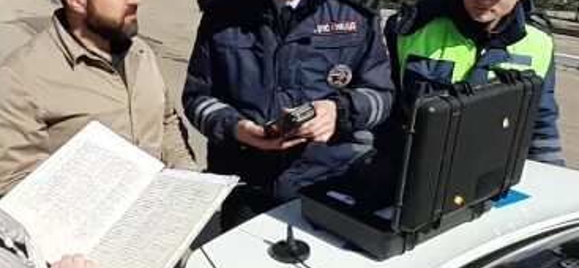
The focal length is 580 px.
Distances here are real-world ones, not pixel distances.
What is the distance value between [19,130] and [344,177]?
1.12 m

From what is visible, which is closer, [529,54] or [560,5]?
[529,54]

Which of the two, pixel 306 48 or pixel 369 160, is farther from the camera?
pixel 306 48

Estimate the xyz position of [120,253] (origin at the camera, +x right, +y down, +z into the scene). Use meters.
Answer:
(-0.44, 0.31, 1.50)

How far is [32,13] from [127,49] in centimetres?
1162

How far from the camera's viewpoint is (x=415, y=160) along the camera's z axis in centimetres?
139

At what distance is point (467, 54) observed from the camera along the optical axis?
2.49 meters

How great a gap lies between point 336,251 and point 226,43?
1008 mm

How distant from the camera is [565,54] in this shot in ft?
35.2

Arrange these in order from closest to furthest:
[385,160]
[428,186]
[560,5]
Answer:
[428,186]
[385,160]
[560,5]

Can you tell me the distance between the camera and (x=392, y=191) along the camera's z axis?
1654mm

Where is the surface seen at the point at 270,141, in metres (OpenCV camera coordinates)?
(-0.07, 0.02, 2.06)

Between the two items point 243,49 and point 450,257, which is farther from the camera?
point 243,49

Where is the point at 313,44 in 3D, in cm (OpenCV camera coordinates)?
(8, -34, 221)

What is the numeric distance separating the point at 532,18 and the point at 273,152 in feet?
4.06

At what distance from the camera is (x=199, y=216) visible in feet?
5.12

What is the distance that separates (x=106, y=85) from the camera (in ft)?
6.80

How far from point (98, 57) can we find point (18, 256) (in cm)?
101

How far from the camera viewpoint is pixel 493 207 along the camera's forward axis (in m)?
1.77

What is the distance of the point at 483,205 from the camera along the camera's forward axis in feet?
5.59

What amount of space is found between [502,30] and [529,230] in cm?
107

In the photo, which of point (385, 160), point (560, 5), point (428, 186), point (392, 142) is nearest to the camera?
point (428, 186)

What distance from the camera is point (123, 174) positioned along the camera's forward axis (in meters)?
1.77
